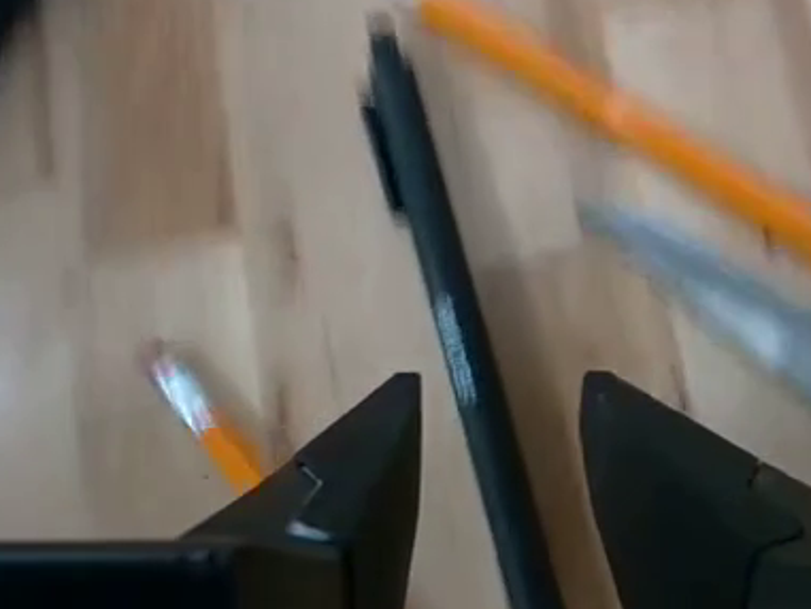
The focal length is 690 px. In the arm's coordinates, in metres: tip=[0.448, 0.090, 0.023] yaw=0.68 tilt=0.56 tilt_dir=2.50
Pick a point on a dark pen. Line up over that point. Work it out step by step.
Dark pen: pixel (458, 360)
Spot straight below the gripper: (527, 412)
Offset right in the picture ≈ -0.013 m
Offset up in the picture ≈ 0.011 m
Picture right, in the arm's axes = (cos(yaw), sin(yaw)) = (cos(0.68), sin(0.68)) = (0.778, 0.629)
Picture up, in the arm's axes = (-sin(yaw), cos(yaw)) = (-0.629, 0.778)
Move = offset right · picture right + offset up · picture up = -0.013 · (0.778, 0.629) + 0.011 · (-0.629, 0.778) = (-0.017, 0.000) m
Target = tip + move = (0.448, 0.090) + (-0.017, 0.000) = (0.431, 0.090) m
Length of the move = √((-0.017)² + 0.000²) = 0.017 m
Lined up before the move (within 0.02 m)? 0.017 < 0.02, so yes
